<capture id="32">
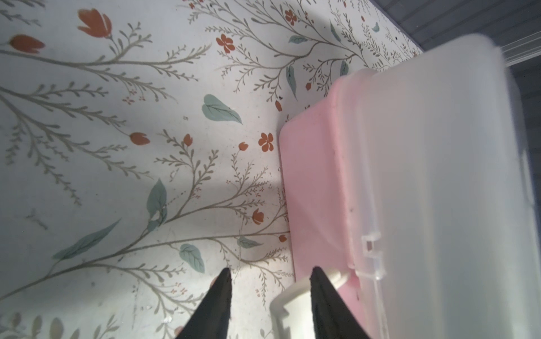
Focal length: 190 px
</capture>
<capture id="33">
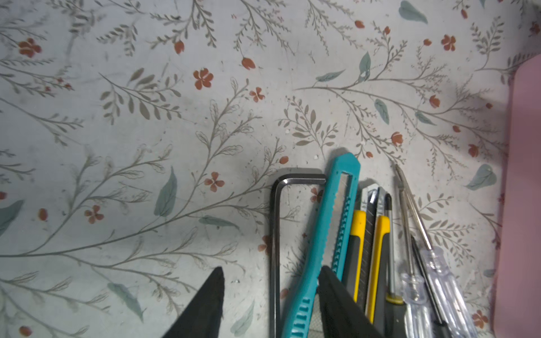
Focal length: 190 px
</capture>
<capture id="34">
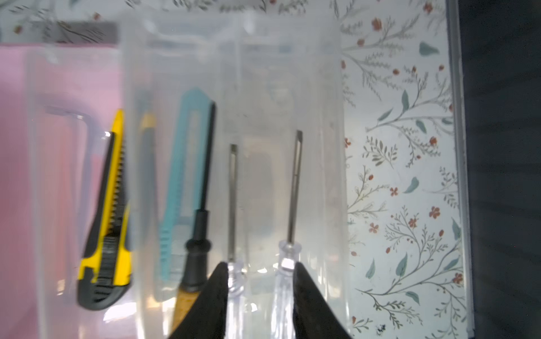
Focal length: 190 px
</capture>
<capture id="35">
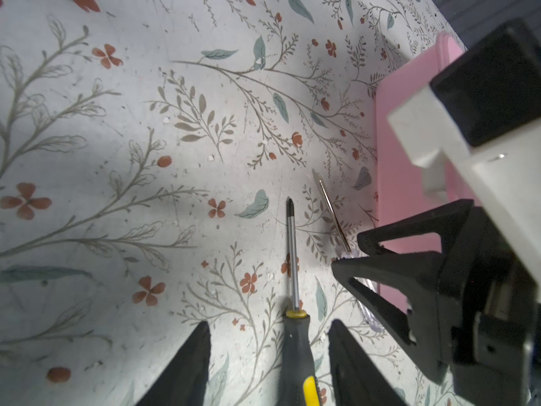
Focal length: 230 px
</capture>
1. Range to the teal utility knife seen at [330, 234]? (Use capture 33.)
Close to 5.9 inches.
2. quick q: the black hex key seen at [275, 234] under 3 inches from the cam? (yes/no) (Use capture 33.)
No
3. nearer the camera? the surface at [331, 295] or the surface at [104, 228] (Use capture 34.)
It looks like the surface at [104, 228] is nearer.
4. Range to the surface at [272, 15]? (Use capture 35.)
That's 7.4 inches.
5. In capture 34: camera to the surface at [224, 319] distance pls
Estimated at 3.3 inches.
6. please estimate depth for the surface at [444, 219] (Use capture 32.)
Close to 3.2 inches.
